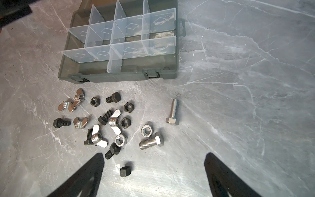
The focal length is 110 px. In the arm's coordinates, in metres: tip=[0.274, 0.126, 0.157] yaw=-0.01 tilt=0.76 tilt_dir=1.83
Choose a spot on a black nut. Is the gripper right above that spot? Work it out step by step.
Black nut: pixel (125, 171)
Going straight down, the gripper lands at: (170, 139)
Error right in the picture ≈ -0.087 m
Error up in the picture ≈ -0.055 m
Picture right, in the arm's axes = (cos(yaw), sin(yaw)) = (cos(-0.01), sin(-0.01)) = (1.000, -0.010)
Picture up, in the arm's axes = (-sin(yaw), cos(yaw)) = (0.010, 1.000)
Move = error right * picture right + error up * picture up = -0.087 * (1.000, -0.010) + (-0.055) * (0.010, 1.000) = (-0.088, -0.054) m
Goal = tip + move = (0.274, 0.126) + (-0.088, -0.054) = (0.186, 0.072) m
Distance to move = sqrt((-0.088)^2 + (-0.054)^2) = 0.103 m
Lined up (within 0.02 m)? 0.103 >= 0.02, so no
